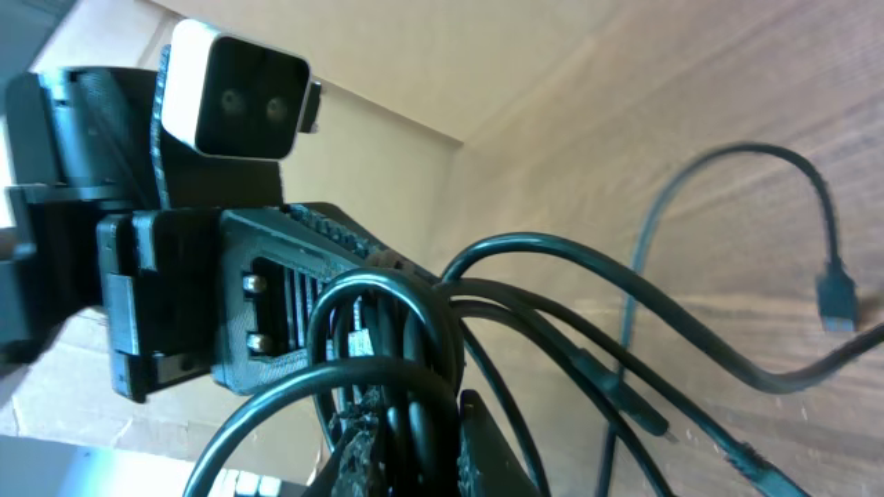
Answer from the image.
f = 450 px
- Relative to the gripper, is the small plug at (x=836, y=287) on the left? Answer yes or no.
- No
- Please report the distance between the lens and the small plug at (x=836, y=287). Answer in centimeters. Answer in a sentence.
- From the lens, the small plug at (x=836, y=287) is about 23.8 centimeters away.
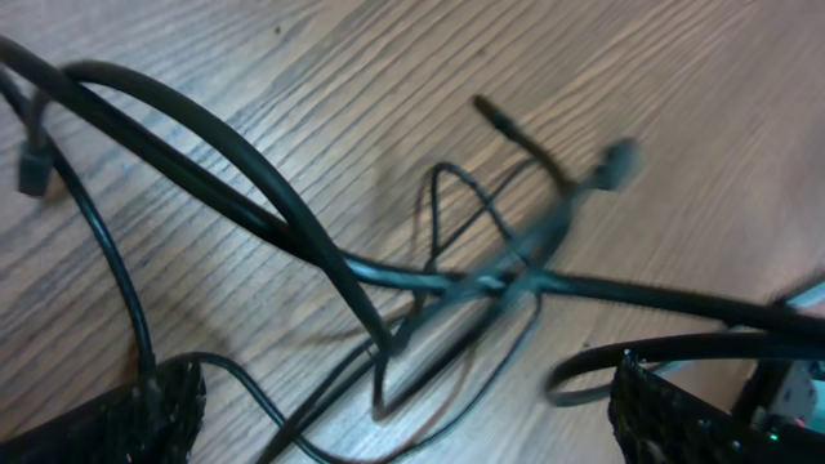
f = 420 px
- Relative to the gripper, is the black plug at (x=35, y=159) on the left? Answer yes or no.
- Yes
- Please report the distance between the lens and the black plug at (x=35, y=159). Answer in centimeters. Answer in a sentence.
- From the lens, the black plug at (x=35, y=159) is about 16.8 centimeters away.
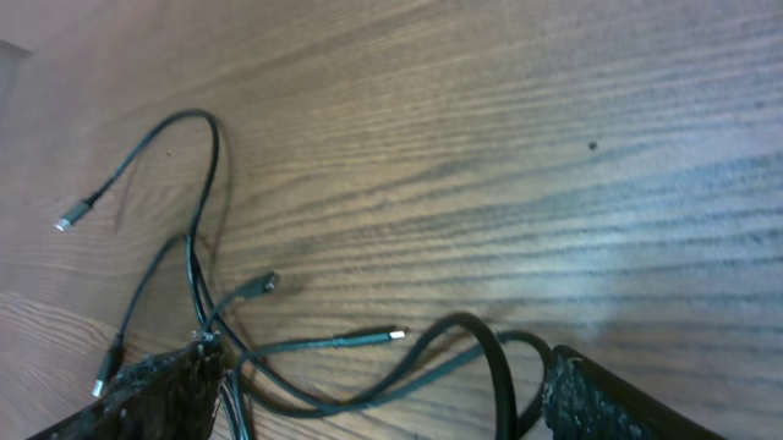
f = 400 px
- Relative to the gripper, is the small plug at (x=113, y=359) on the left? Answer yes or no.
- Yes
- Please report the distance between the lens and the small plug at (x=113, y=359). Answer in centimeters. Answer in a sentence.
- From the lens, the small plug at (x=113, y=359) is about 32.4 centimeters away.
